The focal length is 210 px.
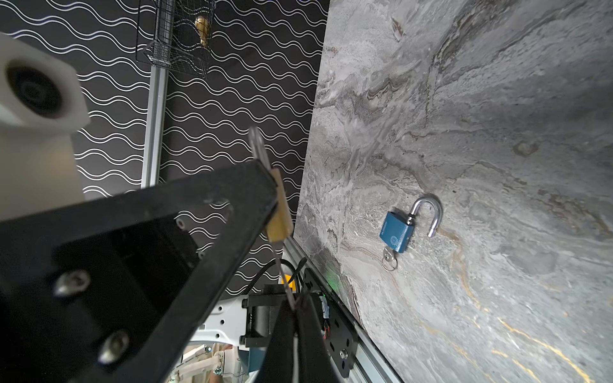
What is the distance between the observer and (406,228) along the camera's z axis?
0.25m

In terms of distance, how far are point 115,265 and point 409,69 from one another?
342 millimetres

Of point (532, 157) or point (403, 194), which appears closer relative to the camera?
point (532, 157)

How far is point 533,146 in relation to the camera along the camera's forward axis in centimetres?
16.2

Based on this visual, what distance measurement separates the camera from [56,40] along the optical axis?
448mm

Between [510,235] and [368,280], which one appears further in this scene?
[368,280]

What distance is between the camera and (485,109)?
19.4cm

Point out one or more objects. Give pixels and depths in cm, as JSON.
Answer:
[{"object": "thin silver key", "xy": [388, 254], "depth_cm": 28.1}]

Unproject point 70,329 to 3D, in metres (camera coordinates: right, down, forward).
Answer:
(-0.063, 0.038, 0.060)

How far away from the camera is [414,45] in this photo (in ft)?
0.92

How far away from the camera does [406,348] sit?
24.2cm

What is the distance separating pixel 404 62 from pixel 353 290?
32.2 centimetres

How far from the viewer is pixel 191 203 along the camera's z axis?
70mm

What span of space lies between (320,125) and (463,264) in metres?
0.40

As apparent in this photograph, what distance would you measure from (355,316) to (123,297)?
1.097 feet

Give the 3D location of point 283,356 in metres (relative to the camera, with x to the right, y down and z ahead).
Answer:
(-0.004, 0.047, 0.063)

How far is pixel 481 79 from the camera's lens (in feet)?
0.65

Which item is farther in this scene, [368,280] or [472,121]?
[368,280]
